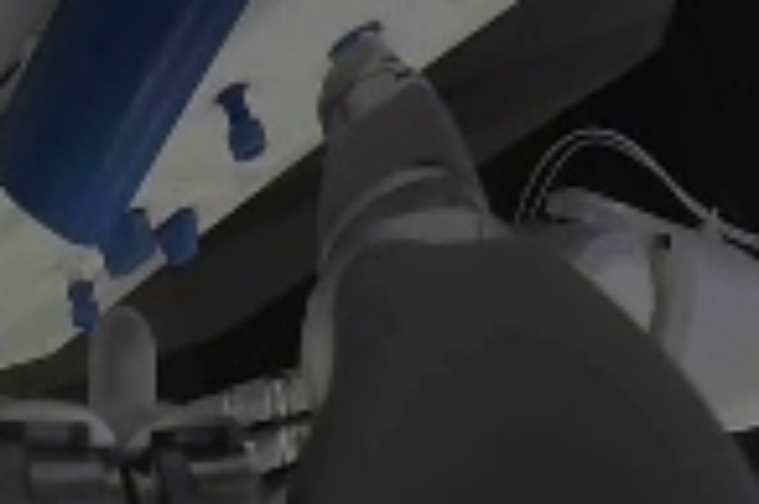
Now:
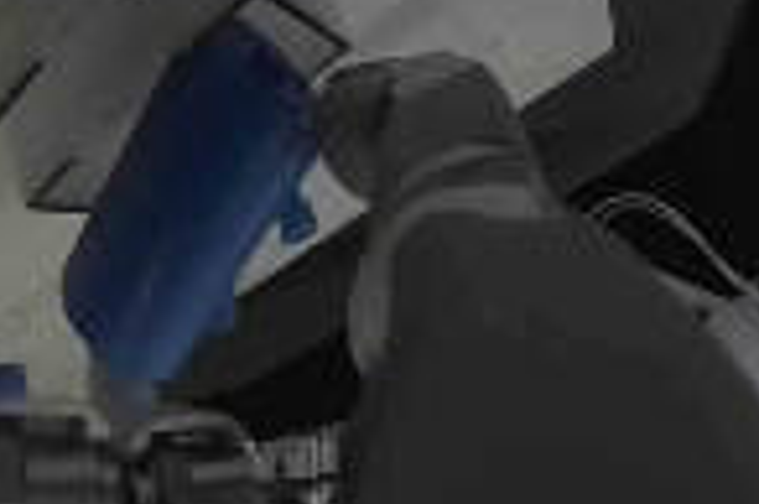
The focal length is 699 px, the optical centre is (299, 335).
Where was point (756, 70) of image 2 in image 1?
[720, 11]
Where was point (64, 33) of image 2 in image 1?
out of view
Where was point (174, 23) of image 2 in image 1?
out of view
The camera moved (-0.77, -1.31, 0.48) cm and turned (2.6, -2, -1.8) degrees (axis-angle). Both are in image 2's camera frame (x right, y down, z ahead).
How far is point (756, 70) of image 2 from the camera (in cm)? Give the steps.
Same point in image 1: (720, 11)
Lens distortion: too large to triangulate
Depth: about 102.7 cm
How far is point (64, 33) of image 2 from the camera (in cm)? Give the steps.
Same point in image 1: out of view, so can't triangulate
Depth: about 11.3 cm
